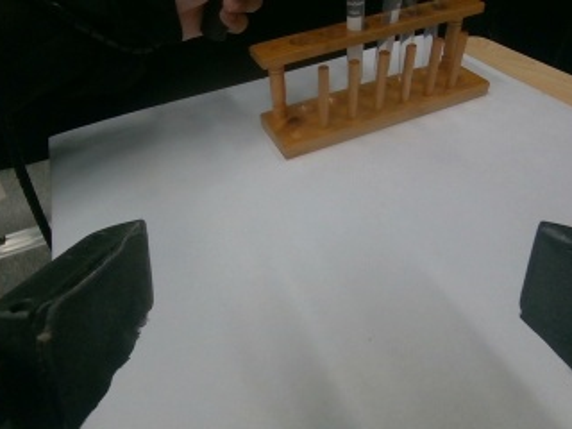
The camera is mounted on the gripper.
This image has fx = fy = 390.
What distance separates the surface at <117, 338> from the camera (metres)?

0.075

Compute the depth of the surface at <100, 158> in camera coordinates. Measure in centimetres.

39.4

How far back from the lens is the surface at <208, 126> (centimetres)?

41.6

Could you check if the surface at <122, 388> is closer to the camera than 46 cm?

yes

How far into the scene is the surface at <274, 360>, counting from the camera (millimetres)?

228

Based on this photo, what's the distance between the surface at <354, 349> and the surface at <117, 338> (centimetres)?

17.9

